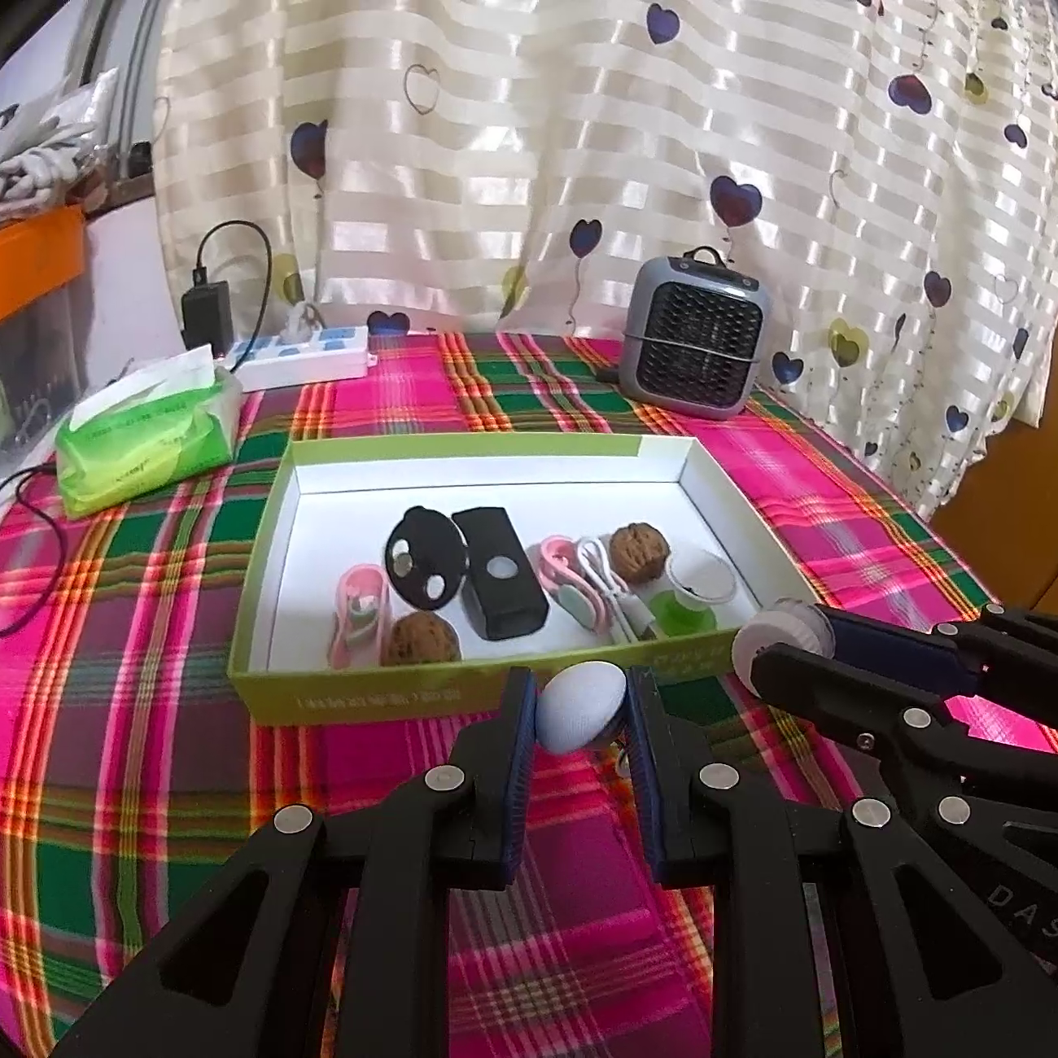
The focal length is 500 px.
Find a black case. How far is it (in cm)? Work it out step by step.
Position in the image: (501, 583)
Edges: (465, 583), (528, 561)
Apparent size = sqrt((528 - 465)^2 + (583 - 561)^2) = 67 px
True size ≈ 2.9 cm
Depth = focal length * true size / apparent size = 500 * 2.9 / 67 = 21.6 cm
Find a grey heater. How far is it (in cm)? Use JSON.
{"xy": [697, 351], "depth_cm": 38.2}
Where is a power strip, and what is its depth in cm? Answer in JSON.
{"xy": [302, 363], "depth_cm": 35.3}
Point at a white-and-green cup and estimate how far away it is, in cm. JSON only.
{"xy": [697, 591], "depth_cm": 20.6}
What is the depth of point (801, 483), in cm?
37.0
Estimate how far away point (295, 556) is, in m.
0.219
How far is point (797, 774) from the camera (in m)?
0.180
